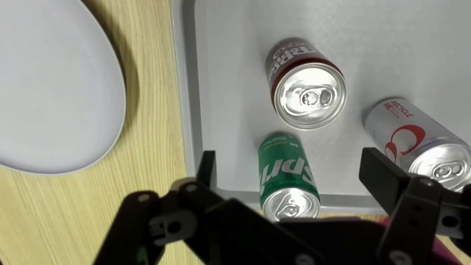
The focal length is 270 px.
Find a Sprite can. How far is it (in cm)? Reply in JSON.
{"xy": [289, 178], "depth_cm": 25.0}
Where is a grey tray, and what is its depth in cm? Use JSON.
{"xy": [235, 73], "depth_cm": 30.1}
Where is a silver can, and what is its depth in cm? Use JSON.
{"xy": [415, 135], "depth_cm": 23.5}
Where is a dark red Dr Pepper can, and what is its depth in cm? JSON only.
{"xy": [305, 82], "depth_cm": 20.2}
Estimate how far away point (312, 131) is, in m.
0.33
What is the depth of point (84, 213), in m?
0.42
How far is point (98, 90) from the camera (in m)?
0.32
